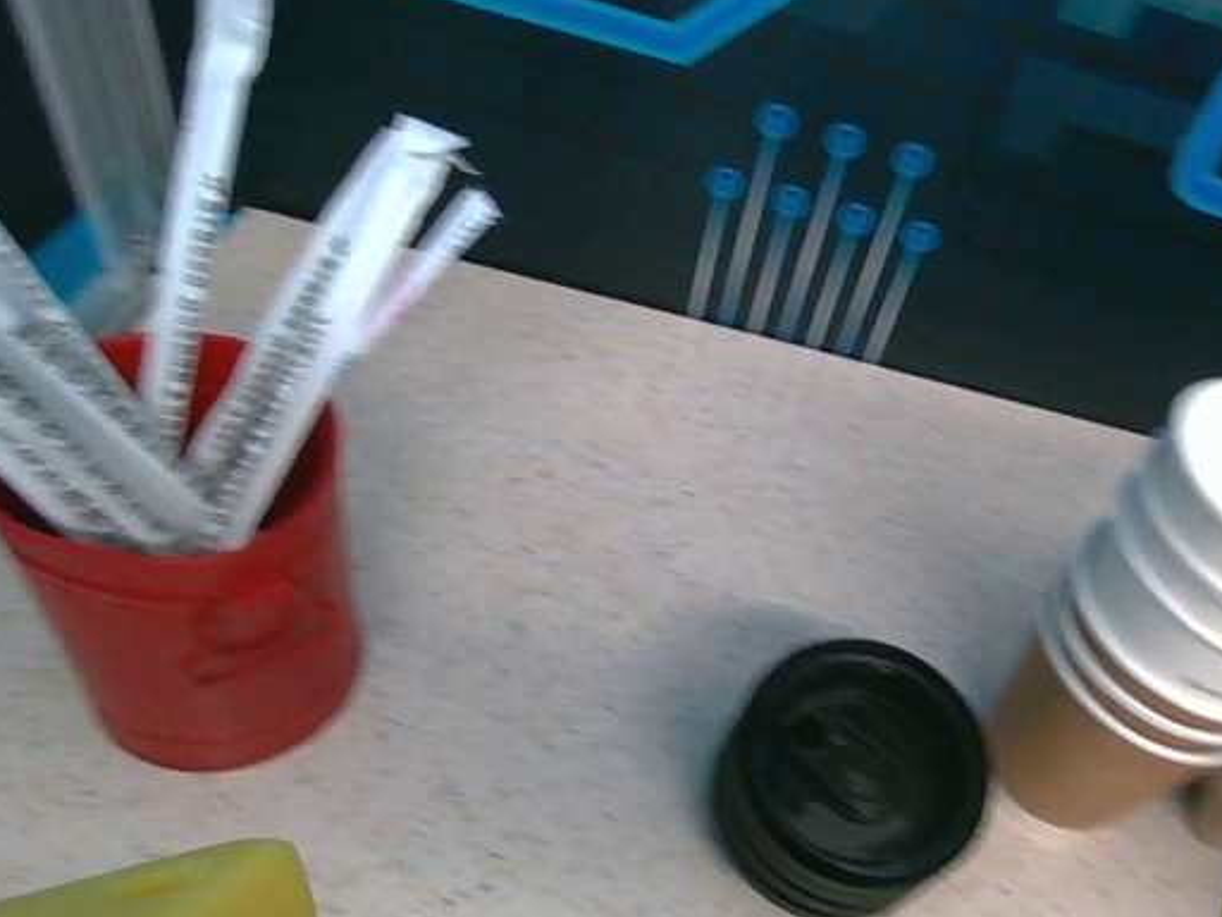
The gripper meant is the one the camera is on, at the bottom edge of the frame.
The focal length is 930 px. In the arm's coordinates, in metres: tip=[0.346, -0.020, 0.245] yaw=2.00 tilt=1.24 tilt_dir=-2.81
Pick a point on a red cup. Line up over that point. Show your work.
Red cup: at (213, 660)
Where the gripper would land: below the image
Gap right in the image ≈ -0.126 m
Gap up in the image ≈ 0.125 m
Image right, in the arm's axes = (cos(yaw), sin(yaw)) = (cos(2.00), sin(2.00)) = (-0.416, 0.909)
Image up, in the arm's axes = (-sin(yaw), cos(yaw)) = (-0.909, -0.416)
Move = gap right × image right + gap up × image up = -0.126 × (-0.416, 0.909) + 0.125 × (-0.909, -0.416) = (-0.061, -0.167) m
Goal = tip + move = (0.346, -0.020) + (-0.061, -0.167) = (0.285, -0.187) m
Distance to move = √((-0.061)² + (-0.167)²) = 0.178 m
Lined up to begin with (within 0.02 m)? 0.178 ≥ 0.02, so no
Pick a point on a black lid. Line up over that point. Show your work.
Black lid: at (850, 774)
Where the gripper would land: below the image
Gap right in the image ≈ 0.081 m
Gap up in the image ≈ 0.129 m
Image right, in the arm's axes = (cos(yaw), sin(yaw)) = (cos(2.00), sin(2.00)) = (-0.416, 0.909)
Image up, in the arm's axes = (-sin(yaw), cos(yaw)) = (-0.909, -0.416)
Move = gap right × image right + gap up × image up = 0.081 × (-0.416, 0.909) + 0.129 × (-0.909, -0.416) = (-0.151, 0.020) m
Goal = tip + move = (0.346, -0.020) + (-0.151, 0.020) = (0.195, 0.000) m
Distance to move = √((-0.151)² + 0.020²) = 0.152 m
Lined up to begin with (within 0.02 m)? 0.152 ≥ 0.02, so no
